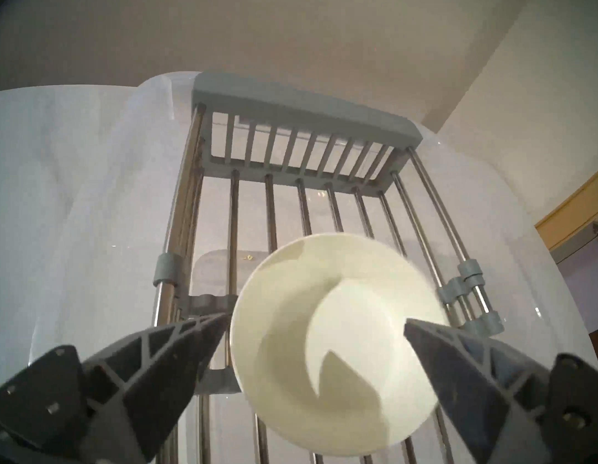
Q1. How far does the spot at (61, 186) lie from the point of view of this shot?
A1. about 377 mm

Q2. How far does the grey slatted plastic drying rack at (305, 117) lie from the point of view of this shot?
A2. about 235 mm

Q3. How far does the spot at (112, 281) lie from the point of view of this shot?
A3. about 323 mm

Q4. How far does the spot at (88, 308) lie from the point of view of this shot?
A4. about 295 mm

